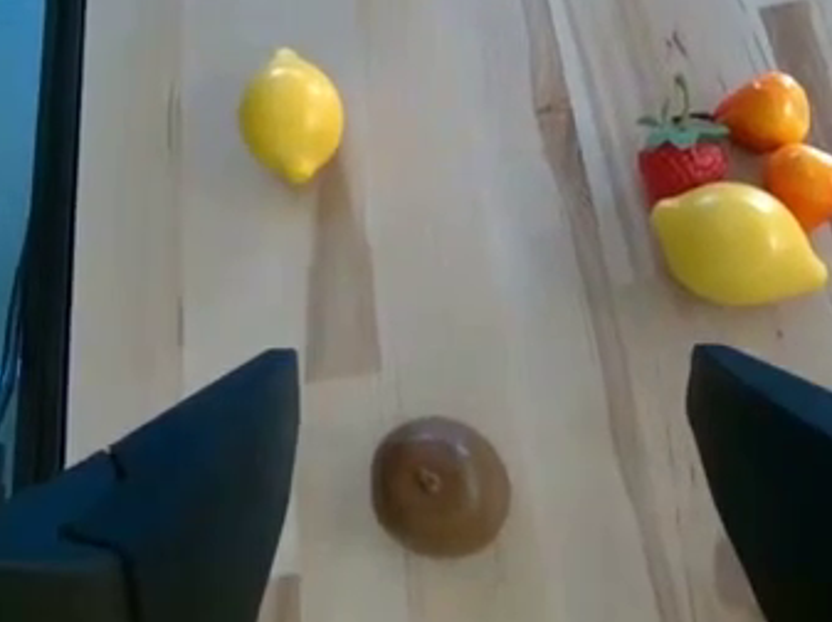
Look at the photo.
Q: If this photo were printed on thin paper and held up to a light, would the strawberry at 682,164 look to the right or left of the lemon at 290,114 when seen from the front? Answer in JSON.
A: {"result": "right"}
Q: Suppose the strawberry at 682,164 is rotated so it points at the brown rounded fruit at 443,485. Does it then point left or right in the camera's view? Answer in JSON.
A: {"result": "left"}
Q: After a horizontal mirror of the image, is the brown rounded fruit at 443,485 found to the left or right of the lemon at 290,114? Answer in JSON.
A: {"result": "left"}
